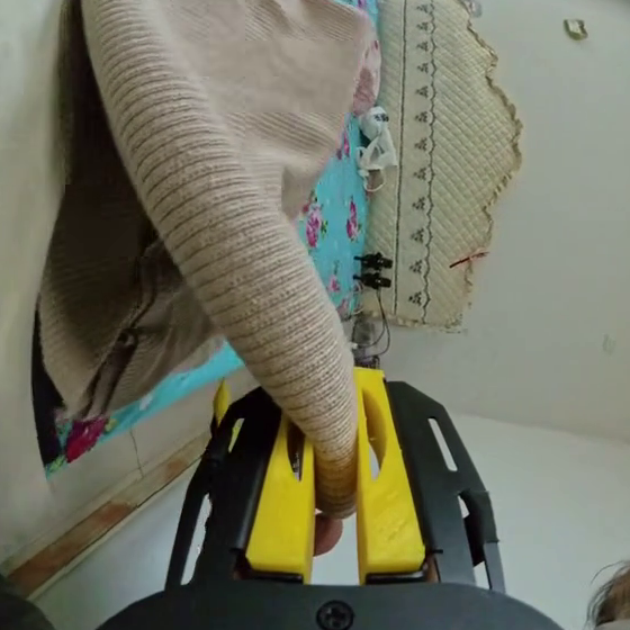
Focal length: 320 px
(1) Tell me the distance between the camera and point (x=538, y=369). (in feet)
Solution: 6.0 ft.
(2) depth of point (x=174, y=431)
(in feet)
Solution: 4.1 ft.
(3) what is distance of point (x=462, y=129) to the camera
(in feet)
Solution: 5.4 ft.
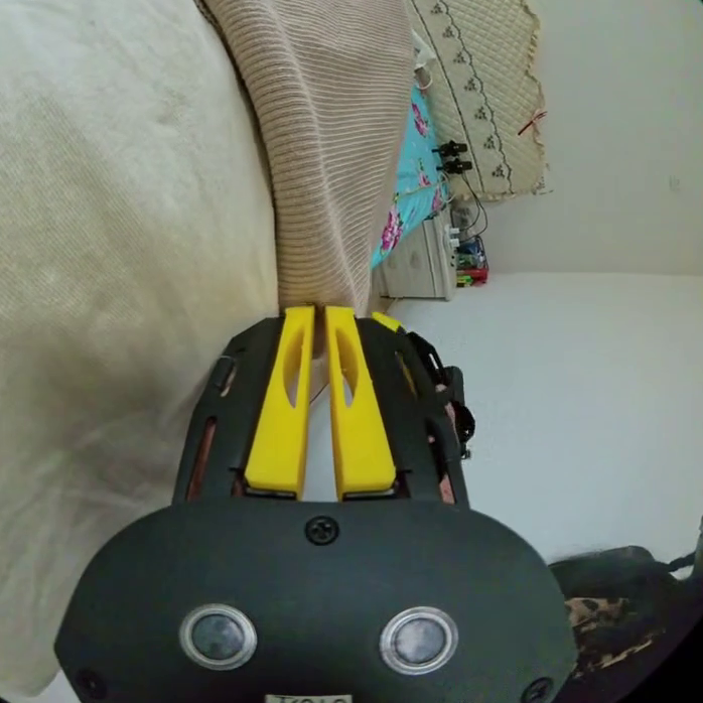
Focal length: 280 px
(4) Tell me the distance between the camera and point (x=423, y=140). (in feet)
Solution: 4.1 ft.
(5) depth of point (x=542, y=375)
(in feet)
Solution: 3.9 ft.
(6) what is distance of point (x=385, y=305) to the camera
(in feet)
Solution: 6.9 ft.
